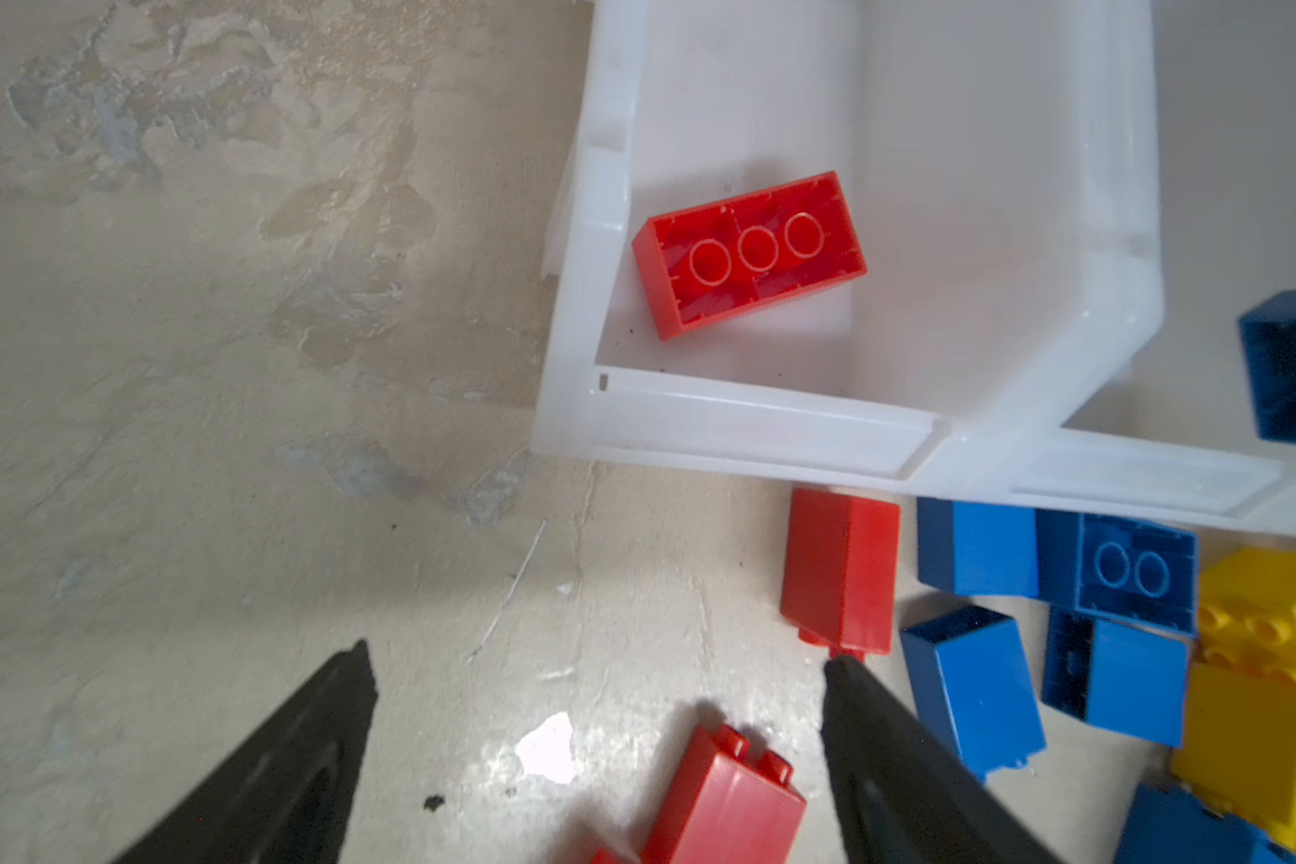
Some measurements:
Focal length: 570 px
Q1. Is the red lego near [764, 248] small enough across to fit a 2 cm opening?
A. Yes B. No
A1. B

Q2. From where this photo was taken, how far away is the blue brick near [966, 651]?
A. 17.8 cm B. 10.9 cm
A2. A

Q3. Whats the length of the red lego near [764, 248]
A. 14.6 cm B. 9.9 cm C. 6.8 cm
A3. C

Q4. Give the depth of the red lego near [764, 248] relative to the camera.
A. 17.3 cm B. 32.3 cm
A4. A

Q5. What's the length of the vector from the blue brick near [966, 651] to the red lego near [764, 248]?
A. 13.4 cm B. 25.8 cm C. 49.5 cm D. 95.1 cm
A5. A

